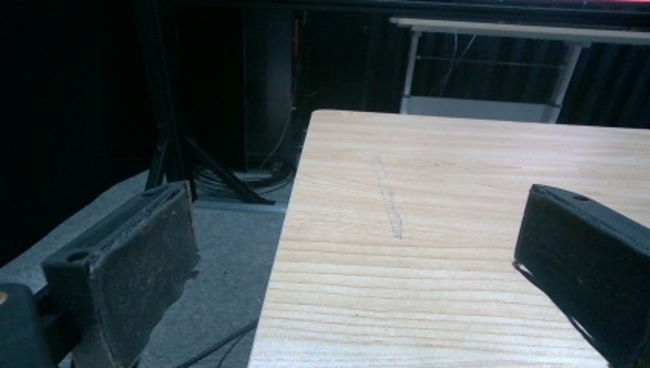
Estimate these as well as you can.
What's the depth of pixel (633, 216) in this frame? 0.278 m.
